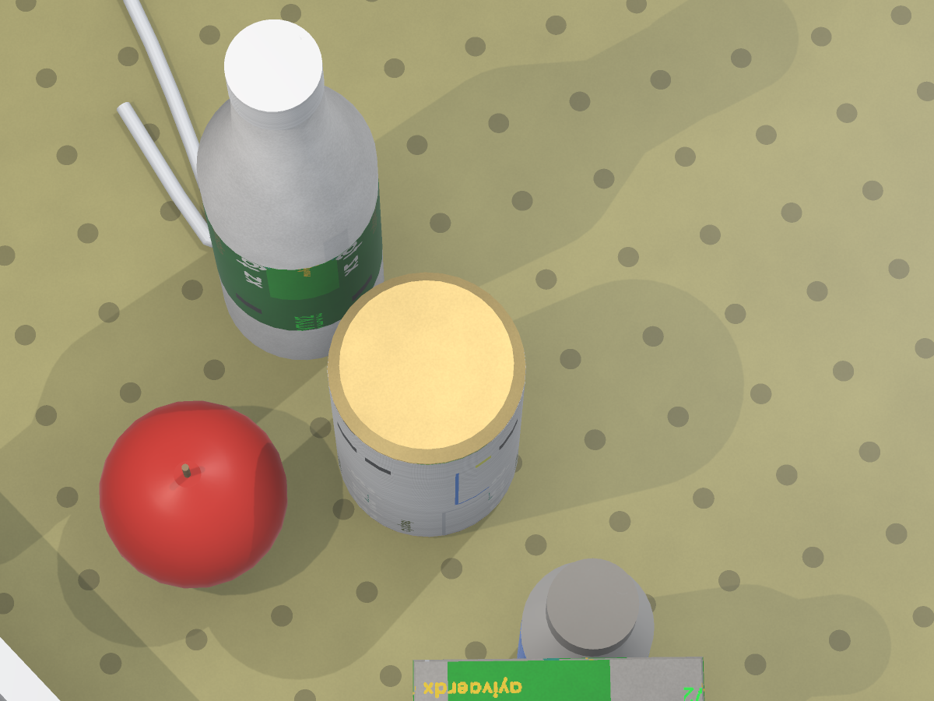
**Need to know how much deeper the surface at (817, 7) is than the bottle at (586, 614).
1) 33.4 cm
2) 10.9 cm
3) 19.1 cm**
3) 19.1 cm

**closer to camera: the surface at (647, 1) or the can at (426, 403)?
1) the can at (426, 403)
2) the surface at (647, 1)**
1) the can at (426, 403)

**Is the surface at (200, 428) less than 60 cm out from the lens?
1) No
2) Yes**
1) No

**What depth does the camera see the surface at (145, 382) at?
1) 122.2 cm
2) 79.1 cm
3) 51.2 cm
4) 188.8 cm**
1) 122.2 cm

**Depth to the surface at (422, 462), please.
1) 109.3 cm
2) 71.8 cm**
1) 109.3 cm

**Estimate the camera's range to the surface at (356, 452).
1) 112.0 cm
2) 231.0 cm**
1) 112.0 cm

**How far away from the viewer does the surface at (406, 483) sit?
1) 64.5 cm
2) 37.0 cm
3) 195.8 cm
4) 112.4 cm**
4) 112.4 cm

